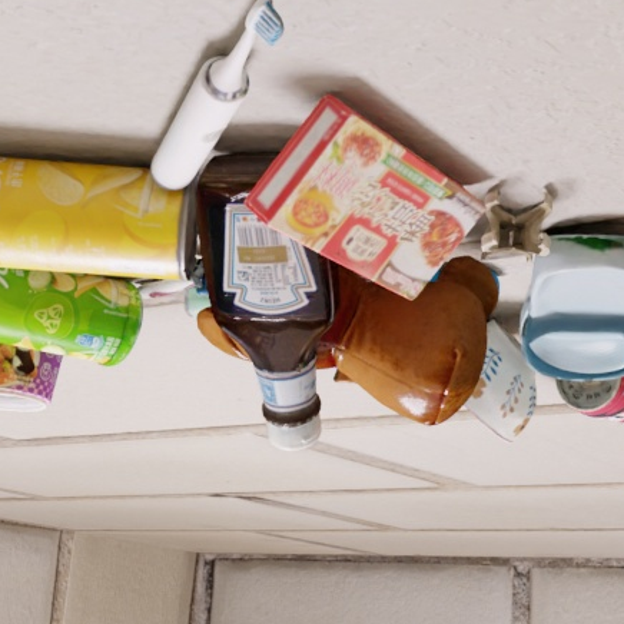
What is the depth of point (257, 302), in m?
0.782
